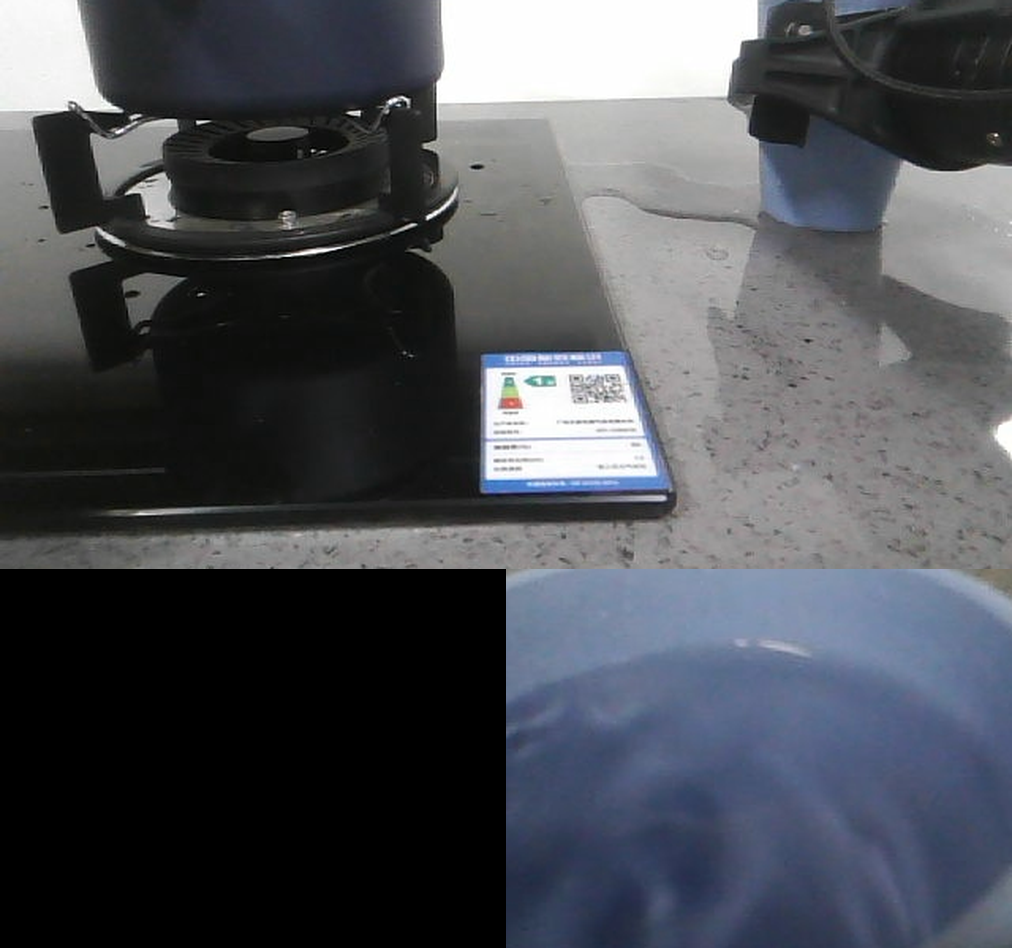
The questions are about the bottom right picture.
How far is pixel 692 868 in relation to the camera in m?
0.132

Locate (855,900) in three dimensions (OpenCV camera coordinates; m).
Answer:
(0.014, 0.021, 0.131)

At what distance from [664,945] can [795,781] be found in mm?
31

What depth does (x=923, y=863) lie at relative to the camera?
5.03 inches

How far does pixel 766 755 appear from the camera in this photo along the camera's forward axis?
134mm

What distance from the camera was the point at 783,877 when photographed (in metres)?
0.133

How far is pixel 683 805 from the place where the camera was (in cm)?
13.3

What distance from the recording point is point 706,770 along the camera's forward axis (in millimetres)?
133

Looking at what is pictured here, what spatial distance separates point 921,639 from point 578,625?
0.167 ft

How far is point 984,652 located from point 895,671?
1.3 cm

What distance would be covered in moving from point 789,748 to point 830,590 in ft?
0.083

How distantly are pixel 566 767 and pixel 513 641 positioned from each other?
20mm

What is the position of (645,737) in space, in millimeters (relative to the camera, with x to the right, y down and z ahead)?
(-17, -3, 131)

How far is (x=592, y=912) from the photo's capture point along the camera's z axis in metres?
0.127

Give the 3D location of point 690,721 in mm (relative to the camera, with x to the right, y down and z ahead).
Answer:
(-11, -6, 132)

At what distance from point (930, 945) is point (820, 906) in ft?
0.142

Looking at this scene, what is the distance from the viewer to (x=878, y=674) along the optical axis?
0.429 ft

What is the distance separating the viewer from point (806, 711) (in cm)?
13.3
